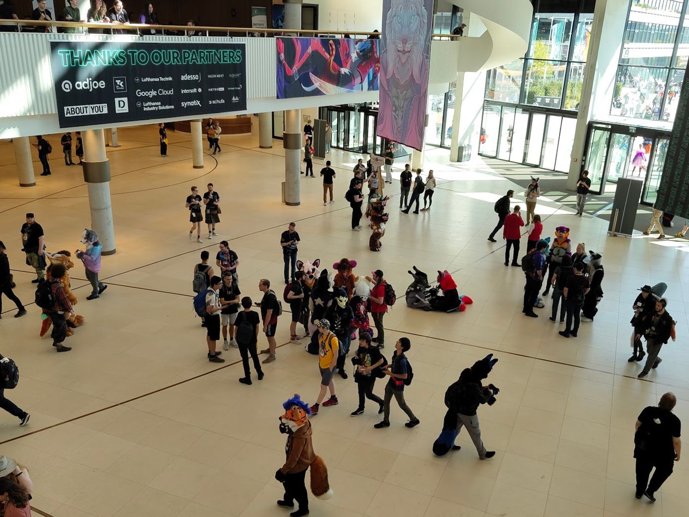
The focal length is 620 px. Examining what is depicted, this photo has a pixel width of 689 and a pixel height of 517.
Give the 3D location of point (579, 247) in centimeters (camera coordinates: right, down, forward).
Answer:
(438, -20, 1146)

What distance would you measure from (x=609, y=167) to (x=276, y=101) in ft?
45.1

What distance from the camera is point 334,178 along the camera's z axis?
24077mm

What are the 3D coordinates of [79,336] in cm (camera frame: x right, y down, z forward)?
(-469, 139, 1097)

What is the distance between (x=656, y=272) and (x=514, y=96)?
15258mm

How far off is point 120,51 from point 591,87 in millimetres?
16666

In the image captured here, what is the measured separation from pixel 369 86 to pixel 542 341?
37.8ft

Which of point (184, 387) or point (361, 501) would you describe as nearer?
point (361, 501)

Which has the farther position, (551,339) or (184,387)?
(551,339)

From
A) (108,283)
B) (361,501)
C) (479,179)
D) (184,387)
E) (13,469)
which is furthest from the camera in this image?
(479,179)

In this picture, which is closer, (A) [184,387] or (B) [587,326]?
(A) [184,387]

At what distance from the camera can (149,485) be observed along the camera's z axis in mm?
7259

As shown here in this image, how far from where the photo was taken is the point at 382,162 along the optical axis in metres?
19.8

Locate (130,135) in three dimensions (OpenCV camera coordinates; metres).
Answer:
(-11.01, -6.32, 32.41)

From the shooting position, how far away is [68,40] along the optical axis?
1202 cm

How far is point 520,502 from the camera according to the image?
23.2 feet

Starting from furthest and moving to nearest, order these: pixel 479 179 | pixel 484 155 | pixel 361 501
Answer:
pixel 484 155 > pixel 479 179 > pixel 361 501

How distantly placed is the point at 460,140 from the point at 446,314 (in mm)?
17898

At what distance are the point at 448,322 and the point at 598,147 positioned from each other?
1491cm

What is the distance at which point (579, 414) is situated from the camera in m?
8.96

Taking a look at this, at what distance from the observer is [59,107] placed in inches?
474

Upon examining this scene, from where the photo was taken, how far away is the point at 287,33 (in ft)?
57.4

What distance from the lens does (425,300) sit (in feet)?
41.0
